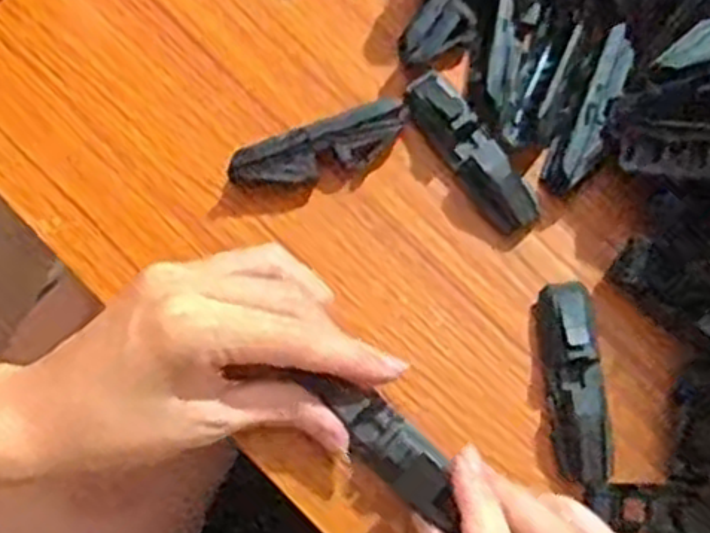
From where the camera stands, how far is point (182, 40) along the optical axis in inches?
16.09

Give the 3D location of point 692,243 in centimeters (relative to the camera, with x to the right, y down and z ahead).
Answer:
(12.6, -0.9, 34.3)

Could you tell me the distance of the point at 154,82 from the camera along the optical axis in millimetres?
405

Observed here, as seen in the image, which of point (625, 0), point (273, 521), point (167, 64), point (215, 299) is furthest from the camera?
point (273, 521)

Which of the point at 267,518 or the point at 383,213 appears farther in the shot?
the point at 267,518

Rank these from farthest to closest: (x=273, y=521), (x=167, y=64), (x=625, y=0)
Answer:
(x=273, y=521), (x=167, y=64), (x=625, y=0)

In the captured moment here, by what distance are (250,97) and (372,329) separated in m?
0.11

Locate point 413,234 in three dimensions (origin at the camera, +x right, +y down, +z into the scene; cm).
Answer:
(2.3, -1.3, 37.7)

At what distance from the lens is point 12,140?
401mm

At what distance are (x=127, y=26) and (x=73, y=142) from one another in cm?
5.7

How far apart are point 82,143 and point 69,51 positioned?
44 millimetres

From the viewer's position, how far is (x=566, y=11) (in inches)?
14.99

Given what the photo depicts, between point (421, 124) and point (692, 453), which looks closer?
point (692, 453)

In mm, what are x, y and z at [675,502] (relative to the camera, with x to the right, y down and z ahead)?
(117, 86, 336)

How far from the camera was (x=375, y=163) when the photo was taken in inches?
14.94

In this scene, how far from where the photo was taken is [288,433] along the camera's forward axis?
0.36 meters

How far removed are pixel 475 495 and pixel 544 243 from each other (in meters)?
0.11

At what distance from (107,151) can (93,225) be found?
33 millimetres

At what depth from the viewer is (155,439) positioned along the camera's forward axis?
32.5 centimetres

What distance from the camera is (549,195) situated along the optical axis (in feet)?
1.23

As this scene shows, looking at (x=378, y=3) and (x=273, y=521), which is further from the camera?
(x=273, y=521)

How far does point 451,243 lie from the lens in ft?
1.23

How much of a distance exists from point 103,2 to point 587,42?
207 millimetres
